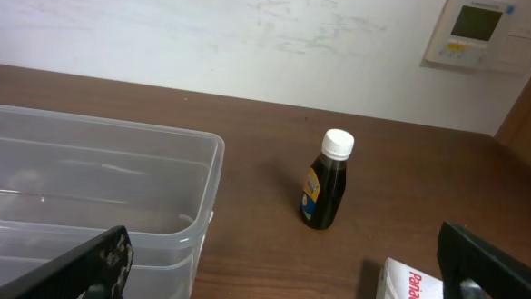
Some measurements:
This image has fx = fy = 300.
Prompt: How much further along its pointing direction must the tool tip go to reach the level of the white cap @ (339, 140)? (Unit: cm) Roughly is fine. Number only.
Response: 19

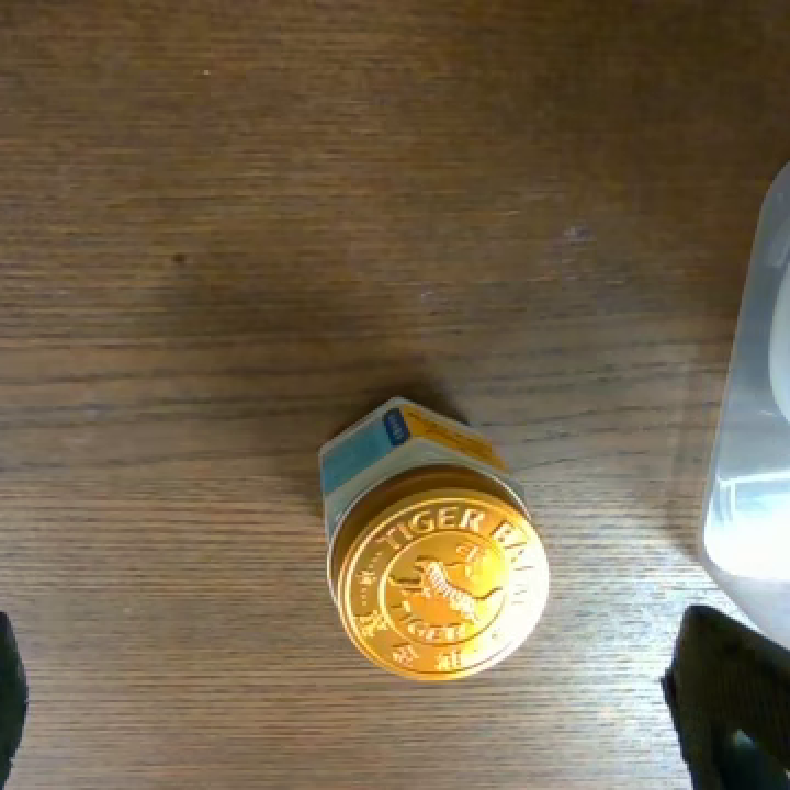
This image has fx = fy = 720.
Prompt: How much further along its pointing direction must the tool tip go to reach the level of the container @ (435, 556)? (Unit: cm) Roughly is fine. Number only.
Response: 3

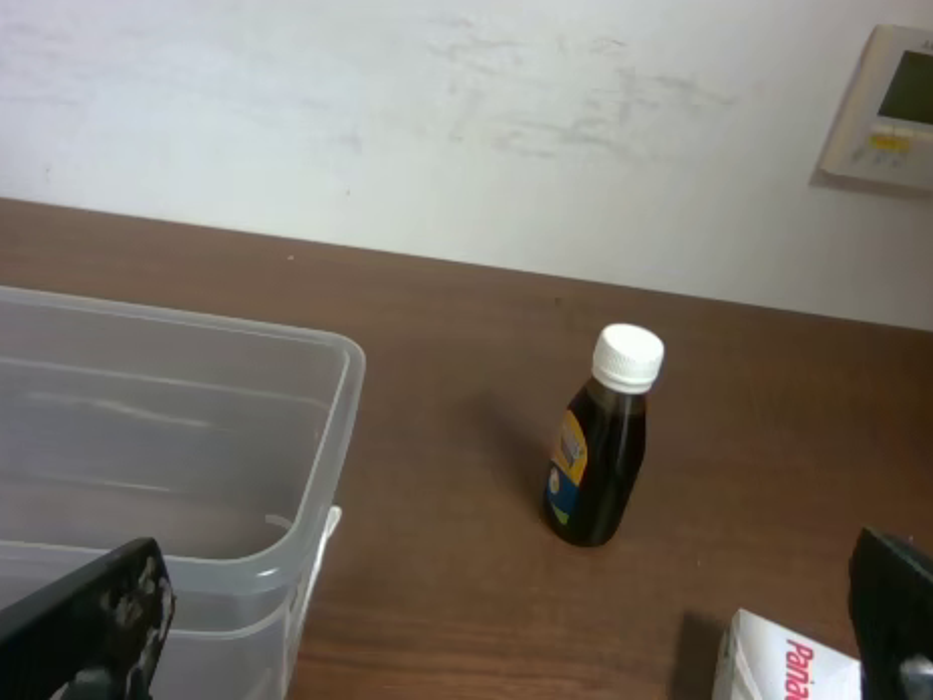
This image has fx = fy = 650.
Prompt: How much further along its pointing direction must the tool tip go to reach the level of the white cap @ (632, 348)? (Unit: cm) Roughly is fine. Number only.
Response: 19

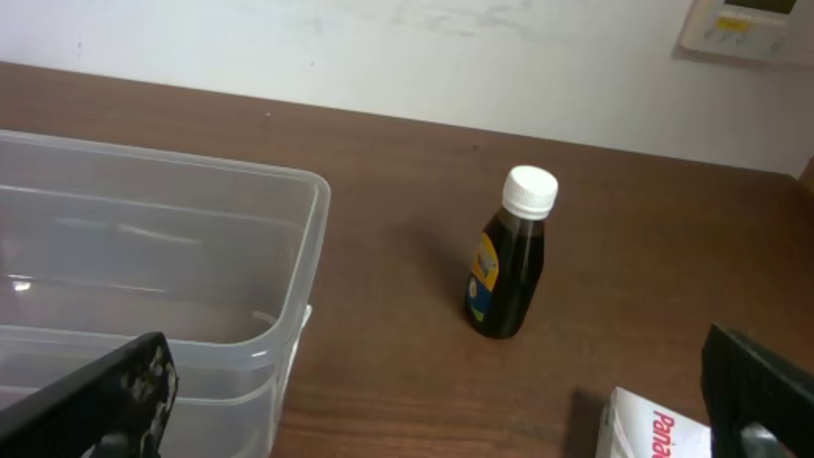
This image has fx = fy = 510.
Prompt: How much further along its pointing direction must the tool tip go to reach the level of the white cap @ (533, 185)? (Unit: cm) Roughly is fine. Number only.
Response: 19

